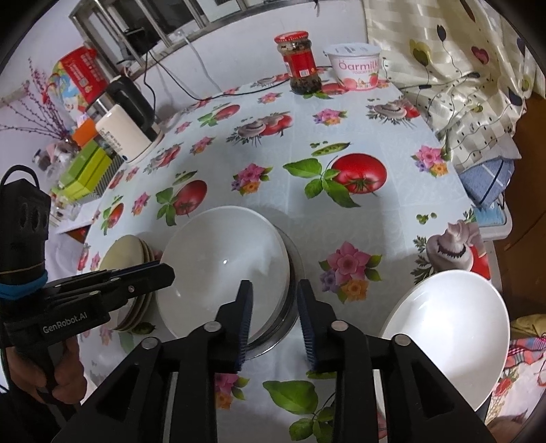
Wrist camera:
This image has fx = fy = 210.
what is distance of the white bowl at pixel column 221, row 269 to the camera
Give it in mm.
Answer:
180
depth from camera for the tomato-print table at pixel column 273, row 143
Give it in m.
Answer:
0.302
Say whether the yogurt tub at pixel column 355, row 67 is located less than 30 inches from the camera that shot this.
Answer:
Yes
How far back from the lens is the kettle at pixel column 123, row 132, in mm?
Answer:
396
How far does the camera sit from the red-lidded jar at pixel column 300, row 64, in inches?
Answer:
11.7
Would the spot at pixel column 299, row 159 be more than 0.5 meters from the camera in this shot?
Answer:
No
